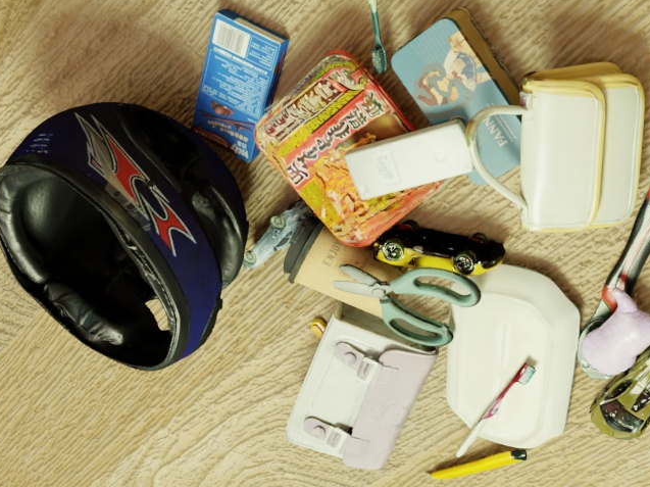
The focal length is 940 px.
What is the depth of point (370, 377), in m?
1.140
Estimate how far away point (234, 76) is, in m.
1.077
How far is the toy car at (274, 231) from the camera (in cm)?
115.4
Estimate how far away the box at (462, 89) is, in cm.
98.4
